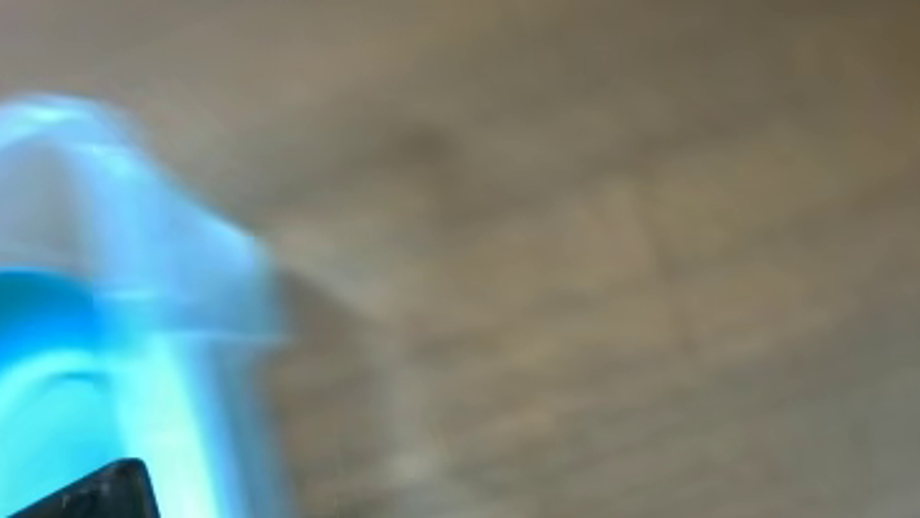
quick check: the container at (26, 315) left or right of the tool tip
I'd say left.

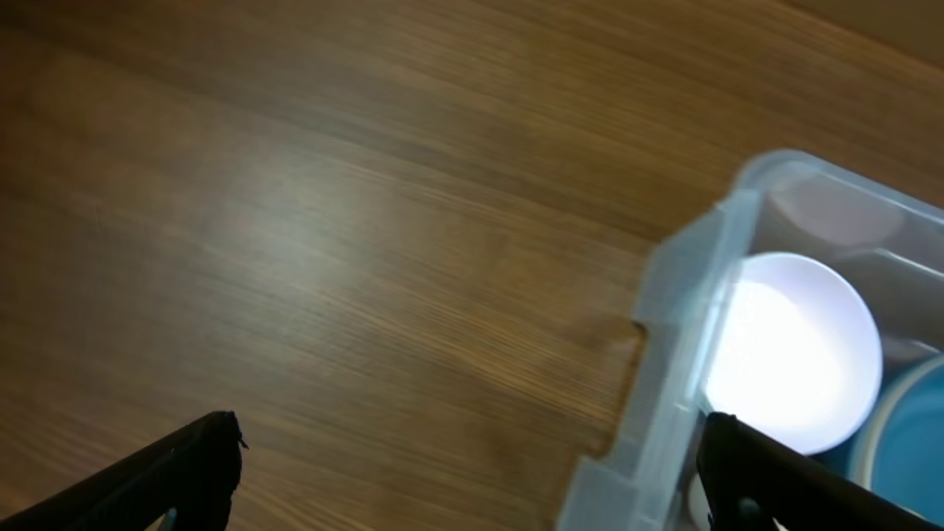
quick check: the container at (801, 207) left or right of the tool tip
I'd say right.

